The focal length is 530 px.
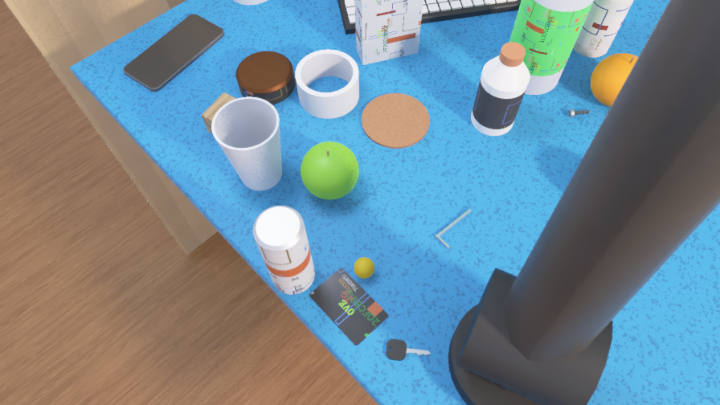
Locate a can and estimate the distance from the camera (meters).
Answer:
(284, 248), 0.541 meters

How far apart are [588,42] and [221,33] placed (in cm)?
58.0

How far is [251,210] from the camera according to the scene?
71.3 centimetres

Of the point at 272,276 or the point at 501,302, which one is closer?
the point at 501,302

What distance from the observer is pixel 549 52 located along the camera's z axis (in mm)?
731

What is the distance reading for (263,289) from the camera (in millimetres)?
1655

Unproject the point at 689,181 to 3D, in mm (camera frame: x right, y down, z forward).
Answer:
(175, -11, 284)

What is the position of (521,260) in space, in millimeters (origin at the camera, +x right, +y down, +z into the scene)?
(203, 73, 671)

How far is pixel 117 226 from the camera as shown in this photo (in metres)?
1.774

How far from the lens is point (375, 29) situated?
2.575 feet

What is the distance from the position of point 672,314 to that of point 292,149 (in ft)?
1.730

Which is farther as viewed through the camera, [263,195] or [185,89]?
[185,89]

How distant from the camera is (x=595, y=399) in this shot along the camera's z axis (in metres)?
0.588

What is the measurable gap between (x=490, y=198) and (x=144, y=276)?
1.311 metres

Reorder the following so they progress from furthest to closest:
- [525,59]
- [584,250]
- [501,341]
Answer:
[525,59]
[501,341]
[584,250]

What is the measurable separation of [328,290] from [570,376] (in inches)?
11.59

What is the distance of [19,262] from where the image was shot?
171.4cm

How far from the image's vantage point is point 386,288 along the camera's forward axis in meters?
0.656

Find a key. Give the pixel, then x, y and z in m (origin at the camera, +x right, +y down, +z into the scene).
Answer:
(401, 350), at (0.048, 0.170, 0.615)
